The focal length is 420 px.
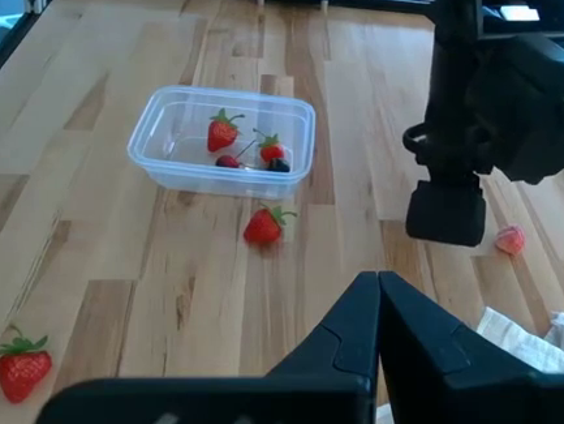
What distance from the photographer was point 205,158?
492 millimetres

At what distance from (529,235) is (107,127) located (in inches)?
19.81

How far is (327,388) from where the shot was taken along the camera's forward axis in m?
0.035

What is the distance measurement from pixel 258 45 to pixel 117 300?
437 mm

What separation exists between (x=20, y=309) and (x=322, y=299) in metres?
0.252

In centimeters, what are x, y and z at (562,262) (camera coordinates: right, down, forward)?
(31.2, 5.7, 43.4)

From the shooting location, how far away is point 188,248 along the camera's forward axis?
0.420 meters

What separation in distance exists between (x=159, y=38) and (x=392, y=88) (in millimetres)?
347

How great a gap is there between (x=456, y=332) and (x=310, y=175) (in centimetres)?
42.5

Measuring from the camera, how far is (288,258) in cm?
41.9

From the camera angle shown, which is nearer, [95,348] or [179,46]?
[95,348]

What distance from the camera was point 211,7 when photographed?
715 mm

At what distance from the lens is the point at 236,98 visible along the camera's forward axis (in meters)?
0.480

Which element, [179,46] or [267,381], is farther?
[179,46]

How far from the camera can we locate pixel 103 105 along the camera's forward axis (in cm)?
54.3

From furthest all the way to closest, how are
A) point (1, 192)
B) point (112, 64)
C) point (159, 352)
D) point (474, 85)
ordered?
point (112, 64), point (1, 192), point (159, 352), point (474, 85)

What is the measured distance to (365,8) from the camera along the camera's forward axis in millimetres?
756

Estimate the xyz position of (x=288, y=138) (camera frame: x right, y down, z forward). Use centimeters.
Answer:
(0.9, -8.5, 50.1)

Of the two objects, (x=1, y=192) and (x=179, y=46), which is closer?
(x=1, y=192)

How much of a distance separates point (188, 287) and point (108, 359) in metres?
0.083

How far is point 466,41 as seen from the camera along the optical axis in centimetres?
27.8

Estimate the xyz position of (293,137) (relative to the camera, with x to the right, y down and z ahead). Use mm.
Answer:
(15, -87, 500)

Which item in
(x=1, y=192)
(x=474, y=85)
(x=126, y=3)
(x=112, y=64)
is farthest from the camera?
(x=126, y=3)
